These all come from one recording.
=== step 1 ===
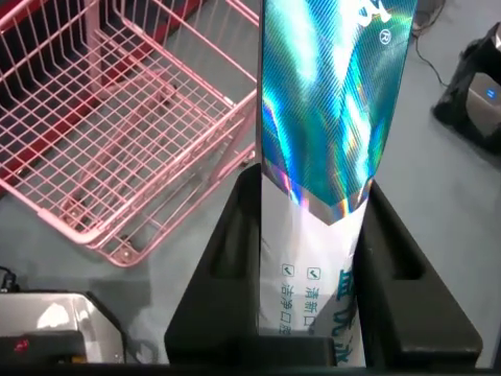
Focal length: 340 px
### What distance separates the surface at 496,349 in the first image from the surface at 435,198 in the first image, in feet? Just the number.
2.3

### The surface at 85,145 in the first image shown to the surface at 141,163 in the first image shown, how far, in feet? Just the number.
0.7

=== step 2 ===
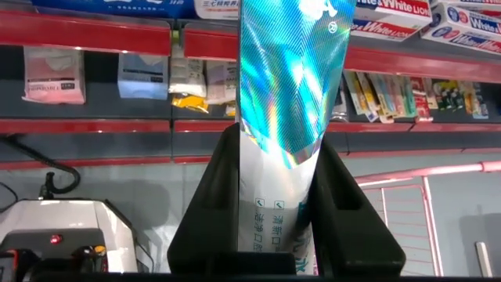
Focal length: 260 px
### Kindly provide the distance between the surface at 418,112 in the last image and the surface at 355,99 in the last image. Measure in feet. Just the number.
0.9

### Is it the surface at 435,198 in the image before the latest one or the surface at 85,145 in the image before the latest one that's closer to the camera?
surface at 85,145 in the image before the latest one

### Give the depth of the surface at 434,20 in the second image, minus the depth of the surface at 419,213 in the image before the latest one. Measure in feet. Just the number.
-3.4

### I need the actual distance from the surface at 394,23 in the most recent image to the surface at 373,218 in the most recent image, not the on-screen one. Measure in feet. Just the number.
1.2

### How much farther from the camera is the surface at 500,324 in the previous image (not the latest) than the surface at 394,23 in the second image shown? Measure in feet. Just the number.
3.6

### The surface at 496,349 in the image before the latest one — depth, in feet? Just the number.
4.7

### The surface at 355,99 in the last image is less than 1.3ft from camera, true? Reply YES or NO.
NO.

